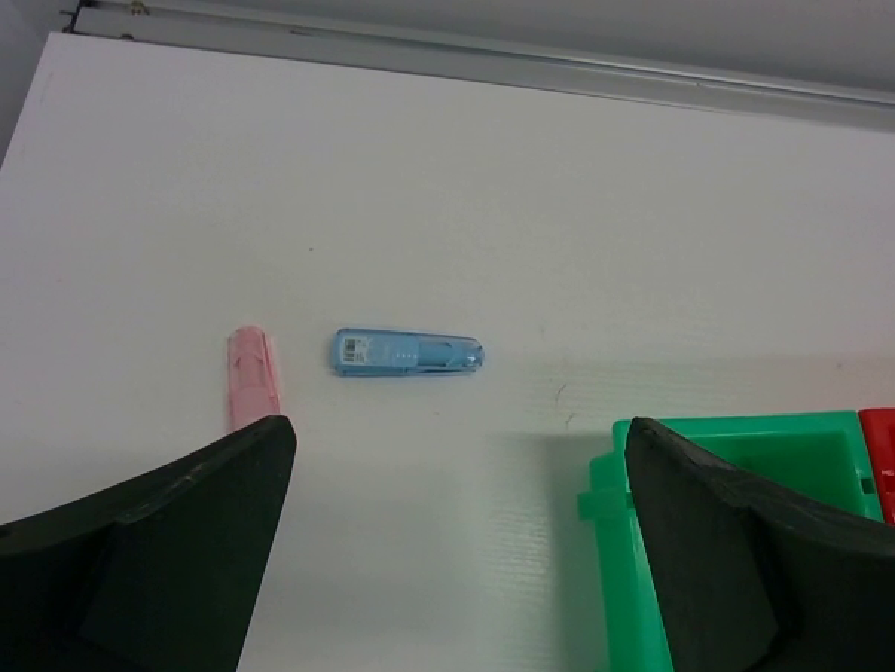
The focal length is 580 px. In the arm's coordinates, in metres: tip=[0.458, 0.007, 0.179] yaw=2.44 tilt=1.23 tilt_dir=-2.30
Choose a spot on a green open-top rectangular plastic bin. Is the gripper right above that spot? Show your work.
Green open-top rectangular plastic bin: pixel (813, 454)
Where the gripper would land: (441, 502)
Error right in the image: about 0.180 m
Error up in the image: about 0.018 m
Image right, in the arm's axes = (cos(yaw), sin(yaw)) = (cos(2.44), sin(2.44)) = (-0.764, 0.645)
Image up, in the arm's axes = (-sin(yaw), cos(yaw)) = (-0.645, -0.764)
Move = error right * image right + error up * image up = 0.180 * (-0.764, 0.645) + 0.018 * (-0.645, -0.764) = (-0.149, 0.102) m
Goal = tip + move = (0.458, 0.007) + (-0.149, 0.102) = (0.309, 0.109) m
Length of the move = sqrt((-0.149)^2 + 0.102^2) = 0.181 m
Lined up (within 0.02 m)? 0.181 >= 0.02, so no
